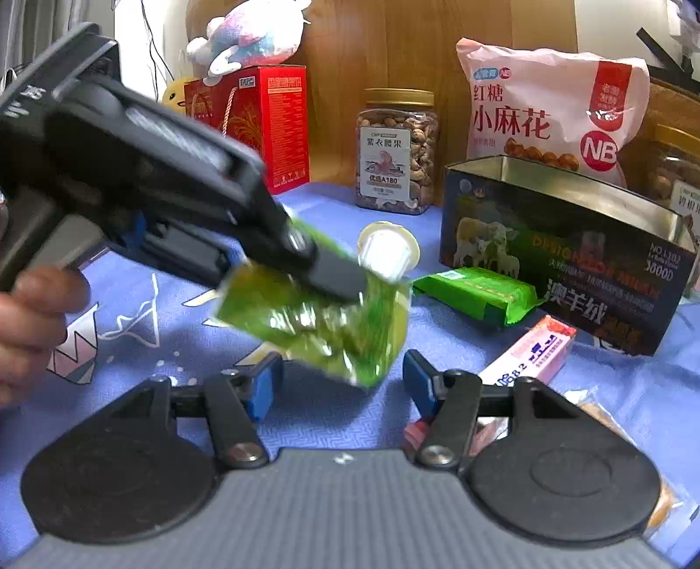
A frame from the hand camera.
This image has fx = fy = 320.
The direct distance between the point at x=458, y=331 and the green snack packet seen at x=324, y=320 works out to 9.8 cm.
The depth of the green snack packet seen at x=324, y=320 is 13.0 cm.
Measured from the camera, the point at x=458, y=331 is 18.7 cm away.
